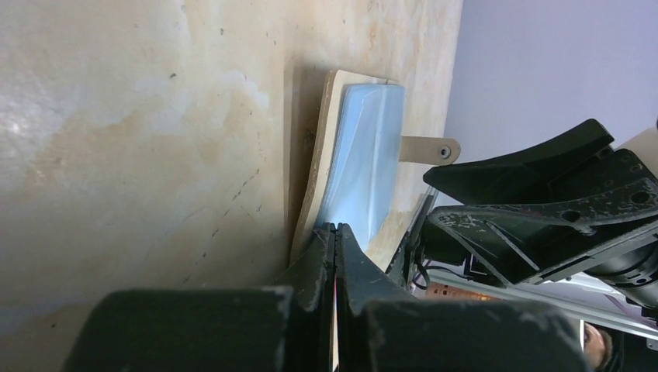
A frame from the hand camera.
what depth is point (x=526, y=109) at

Depth: 67.0 cm.

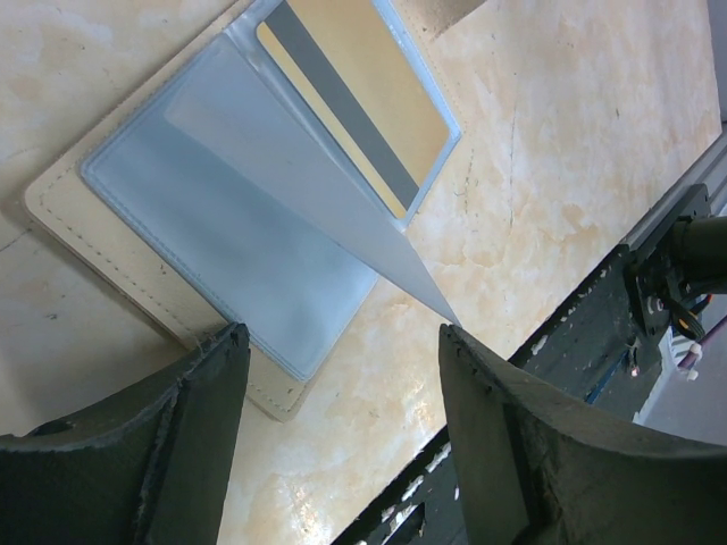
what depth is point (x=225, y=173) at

Depth: 14.8 cm.

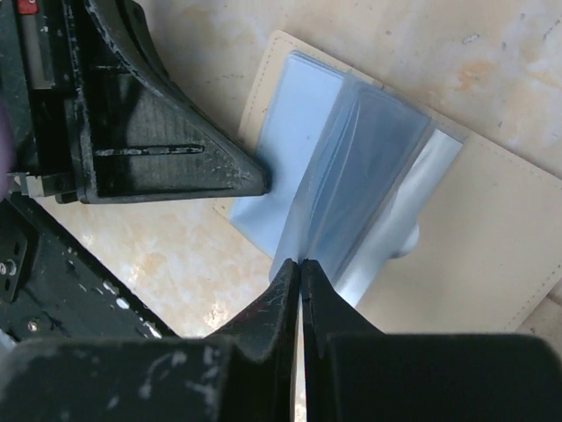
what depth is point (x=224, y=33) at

Depth: 20.9 cm.

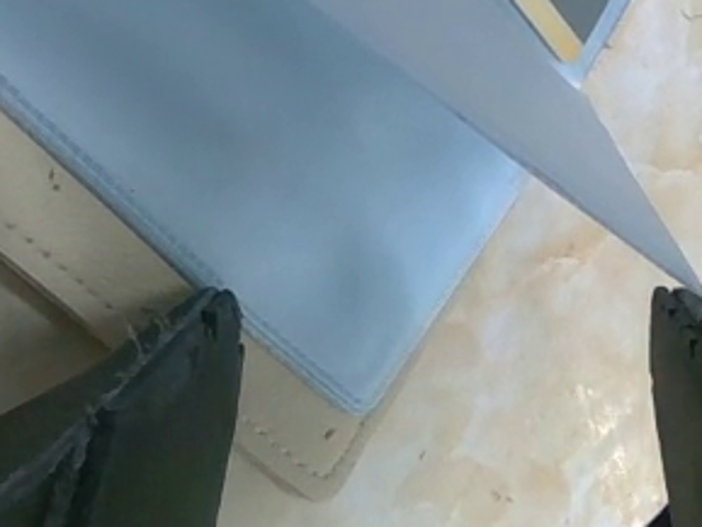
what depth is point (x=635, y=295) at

Depth: 21.3 cm.

